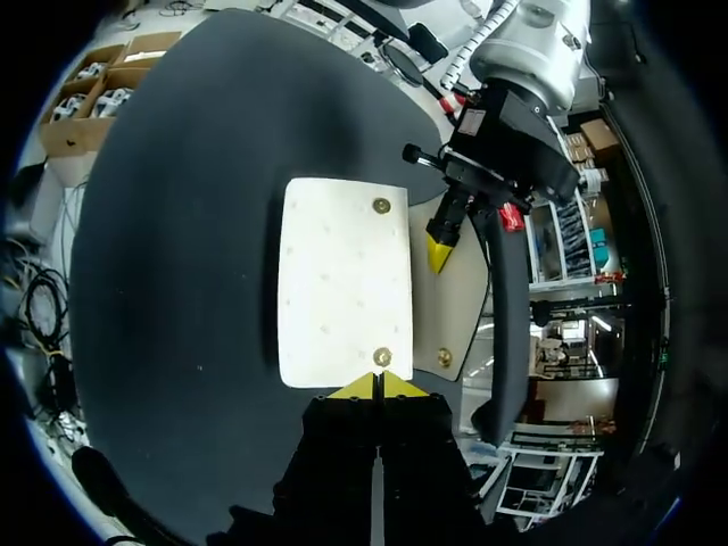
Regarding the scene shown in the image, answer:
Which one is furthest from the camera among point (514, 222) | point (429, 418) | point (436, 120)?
point (436, 120)

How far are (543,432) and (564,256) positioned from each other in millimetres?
2050

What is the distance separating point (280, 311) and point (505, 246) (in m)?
1.09

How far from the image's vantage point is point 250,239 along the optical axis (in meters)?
0.23

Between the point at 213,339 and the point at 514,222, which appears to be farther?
the point at 514,222

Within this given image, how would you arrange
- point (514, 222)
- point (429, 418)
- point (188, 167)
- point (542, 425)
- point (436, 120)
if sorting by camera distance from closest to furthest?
point (429, 418), point (188, 167), point (514, 222), point (542, 425), point (436, 120)

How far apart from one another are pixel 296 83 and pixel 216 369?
1.353ft

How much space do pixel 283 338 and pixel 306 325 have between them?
23 millimetres

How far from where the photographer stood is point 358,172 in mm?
354

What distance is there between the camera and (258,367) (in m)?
0.22

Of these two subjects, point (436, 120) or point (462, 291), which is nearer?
point (462, 291)

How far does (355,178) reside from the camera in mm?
347

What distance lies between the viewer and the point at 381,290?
0.23 metres

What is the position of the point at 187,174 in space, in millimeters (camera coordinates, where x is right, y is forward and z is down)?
(-196, 171, -111)

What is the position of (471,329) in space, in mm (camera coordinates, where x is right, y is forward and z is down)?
(80, 192, 40)

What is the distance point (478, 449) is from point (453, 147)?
6.647ft

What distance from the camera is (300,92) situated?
0.909 feet

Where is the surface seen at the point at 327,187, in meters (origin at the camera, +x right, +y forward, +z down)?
(-0.050, 0.222, -0.094)

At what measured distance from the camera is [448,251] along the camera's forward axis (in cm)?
22.0

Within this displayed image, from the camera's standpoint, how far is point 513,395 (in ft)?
3.30

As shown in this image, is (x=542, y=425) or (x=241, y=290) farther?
(x=542, y=425)

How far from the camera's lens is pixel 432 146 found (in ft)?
1.88

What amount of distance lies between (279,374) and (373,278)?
14.6 centimetres
